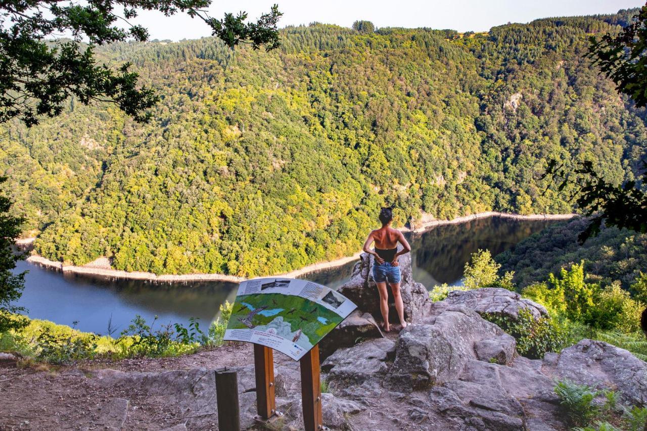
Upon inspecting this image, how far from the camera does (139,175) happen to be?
5991 centimetres

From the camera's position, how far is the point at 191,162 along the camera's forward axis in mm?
62031

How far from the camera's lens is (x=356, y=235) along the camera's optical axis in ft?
204

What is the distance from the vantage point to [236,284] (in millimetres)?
48500

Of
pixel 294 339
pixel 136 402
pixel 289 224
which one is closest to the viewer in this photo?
pixel 294 339

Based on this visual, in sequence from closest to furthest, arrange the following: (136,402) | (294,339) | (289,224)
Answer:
(294,339), (136,402), (289,224)

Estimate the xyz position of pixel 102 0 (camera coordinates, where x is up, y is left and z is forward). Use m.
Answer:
(2.68, 2.75, 5.61)

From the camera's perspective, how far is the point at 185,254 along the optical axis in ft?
170

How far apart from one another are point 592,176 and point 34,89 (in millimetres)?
5496

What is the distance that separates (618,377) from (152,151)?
2604 inches

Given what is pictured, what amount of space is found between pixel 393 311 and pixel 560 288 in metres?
9.07

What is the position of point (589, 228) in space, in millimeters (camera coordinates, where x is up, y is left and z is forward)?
(-61, -1291, 2184)

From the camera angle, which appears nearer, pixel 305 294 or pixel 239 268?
pixel 305 294

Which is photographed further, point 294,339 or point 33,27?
point 33,27

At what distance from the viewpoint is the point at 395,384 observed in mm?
4754

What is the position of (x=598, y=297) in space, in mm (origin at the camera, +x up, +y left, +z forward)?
(-2353, -7845, 12859)

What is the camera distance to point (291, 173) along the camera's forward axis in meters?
68.5

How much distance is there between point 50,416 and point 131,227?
55.2 metres

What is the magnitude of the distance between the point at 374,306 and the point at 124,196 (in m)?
58.6

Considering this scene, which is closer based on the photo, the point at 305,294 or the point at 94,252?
the point at 305,294

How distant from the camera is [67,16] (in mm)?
5203

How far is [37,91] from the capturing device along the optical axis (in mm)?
5043

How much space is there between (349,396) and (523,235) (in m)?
67.9
